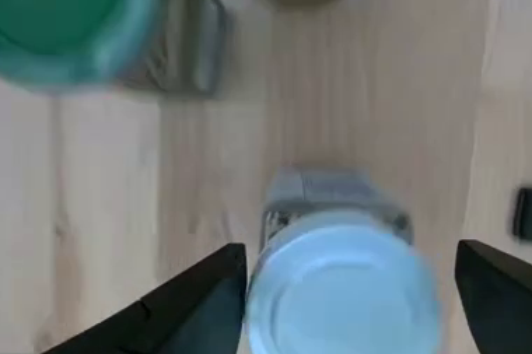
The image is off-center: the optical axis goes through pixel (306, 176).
Suppose the camera sits at the origin with axes x right, y down, z forward. Where, in cm, is the white-lidded spice jar?
Answer:
[0.8, 3.1, 10.1]
